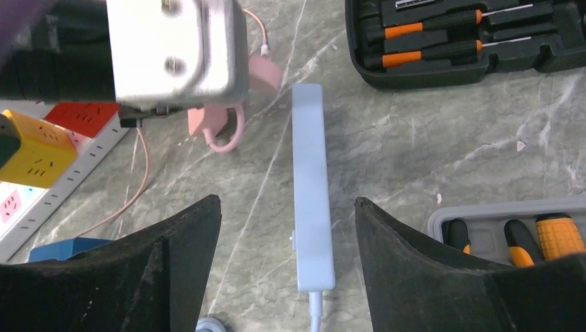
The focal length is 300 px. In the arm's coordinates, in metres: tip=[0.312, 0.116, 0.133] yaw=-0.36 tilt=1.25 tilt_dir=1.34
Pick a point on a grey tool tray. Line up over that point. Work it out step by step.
Grey tool tray: at (485, 218)
Spot straight below the gripper: (330, 226)
Gap right in the picture: about 0.106 m
Gap up in the picture: about 0.003 m
Picture right, in the arm's axes = (cos(yaw), sin(yaw)) = (cos(-0.36), sin(-0.36)) = (0.936, -0.352)
Picture up, in the arm's axes = (-sin(yaw), cos(yaw)) = (0.352, 0.936)
Move = gap right * picture right + gap up * picture up = 0.106 * (0.936, -0.352) + 0.003 * (0.352, 0.936) = (0.100, -0.035) m
Target = tip + move = (0.312, 0.116) + (0.100, -0.035) = (0.412, 0.081) m
Distance to move = sqrt(0.100^2 + (-0.035)^2) = 0.106 m
Lined up before moving (within 0.02 m)? 0.106 >= 0.02, so no
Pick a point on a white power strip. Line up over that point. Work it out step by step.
White power strip: at (41, 200)
Spot straight below the gripper: (330, 226)
Gap right in the picture: about -0.366 m
Gap up in the picture: about 0.048 m
Picture right, in the arm's axes = (cos(yaw), sin(yaw)) = (cos(-0.36), sin(-0.36)) = (0.936, -0.352)
Picture up, in the arm's axes = (-sin(yaw), cos(yaw)) = (0.352, 0.936)
Move = gap right * picture right + gap up * picture up = -0.366 * (0.936, -0.352) + 0.048 * (0.352, 0.936) = (-0.326, 0.174) m
Target = tip + move = (0.312, 0.116) + (-0.326, 0.174) = (-0.014, 0.290) m
Distance to move = sqrt((-0.326)^2 + 0.174^2) = 0.370 m
Lined up before moving (within 0.02 m)? 0.370 >= 0.02, so no
